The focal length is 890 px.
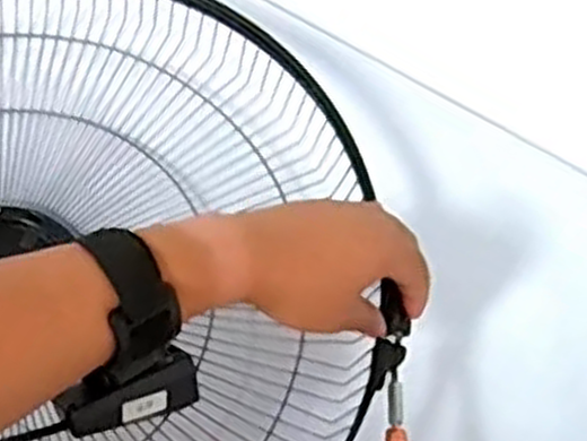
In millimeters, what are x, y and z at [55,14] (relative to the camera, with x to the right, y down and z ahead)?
(-186, -162, 682)

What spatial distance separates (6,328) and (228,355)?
0.251 m

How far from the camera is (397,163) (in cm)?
68.2

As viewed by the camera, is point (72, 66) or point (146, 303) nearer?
point (146, 303)

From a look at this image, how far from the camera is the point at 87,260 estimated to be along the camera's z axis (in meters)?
0.390

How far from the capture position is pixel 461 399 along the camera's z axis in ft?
2.011

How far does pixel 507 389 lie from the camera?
0.618 meters

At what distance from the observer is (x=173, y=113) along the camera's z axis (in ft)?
2.225

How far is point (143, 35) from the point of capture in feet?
2.234

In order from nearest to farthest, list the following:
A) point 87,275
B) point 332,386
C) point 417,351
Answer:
point 87,275 < point 332,386 < point 417,351

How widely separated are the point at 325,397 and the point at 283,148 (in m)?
0.197

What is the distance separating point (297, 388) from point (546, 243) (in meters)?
0.218

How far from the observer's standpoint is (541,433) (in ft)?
1.986

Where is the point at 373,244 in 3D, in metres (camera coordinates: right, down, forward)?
(0.039, 0.013, 0.475)

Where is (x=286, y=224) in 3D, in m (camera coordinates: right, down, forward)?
(-0.005, 0.002, 0.445)

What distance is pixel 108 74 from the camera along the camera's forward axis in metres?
0.686

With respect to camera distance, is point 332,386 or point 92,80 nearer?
point 332,386

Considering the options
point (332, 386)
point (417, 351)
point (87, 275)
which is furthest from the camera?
point (417, 351)

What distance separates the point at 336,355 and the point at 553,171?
23.2 centimetres

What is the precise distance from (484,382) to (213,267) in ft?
0.898

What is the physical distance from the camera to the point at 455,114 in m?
0.705

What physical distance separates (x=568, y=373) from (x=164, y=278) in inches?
13.11

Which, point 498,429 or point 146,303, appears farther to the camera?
point 498,429
